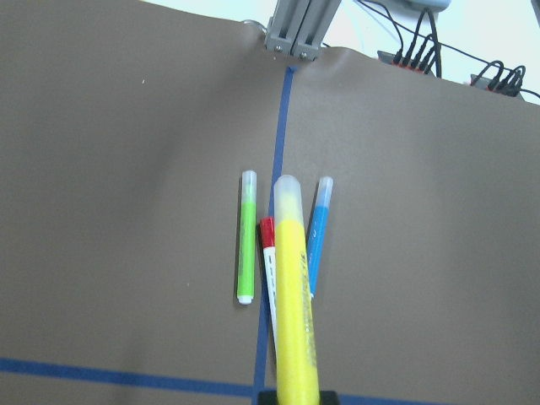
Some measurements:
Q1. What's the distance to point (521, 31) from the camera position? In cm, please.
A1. About 79.7 centimetres.

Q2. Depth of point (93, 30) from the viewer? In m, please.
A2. About 0.436 metres.

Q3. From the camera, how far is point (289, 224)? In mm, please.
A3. About 194 millimetres.

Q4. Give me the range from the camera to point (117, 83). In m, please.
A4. About 0.419 metres.

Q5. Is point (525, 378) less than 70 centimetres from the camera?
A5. Yes.

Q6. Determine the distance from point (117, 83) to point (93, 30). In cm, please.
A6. About 7.5 centimetres.

